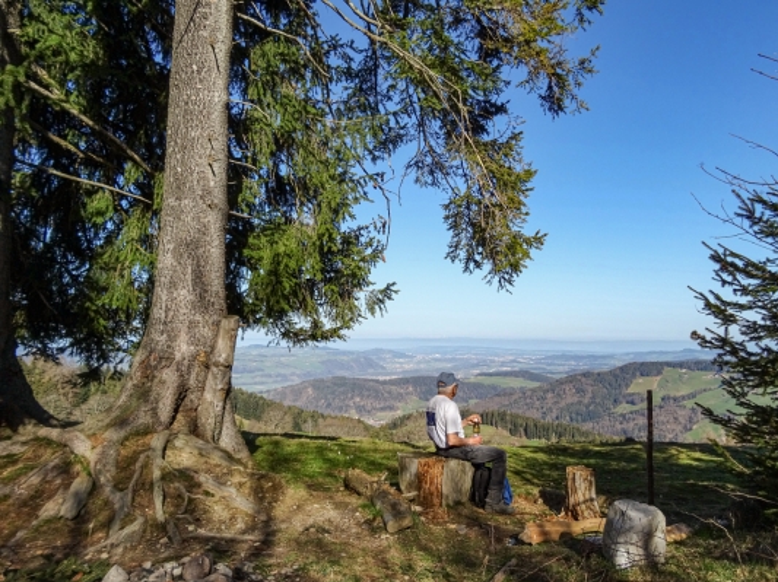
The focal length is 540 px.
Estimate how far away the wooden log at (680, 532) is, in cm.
582.0
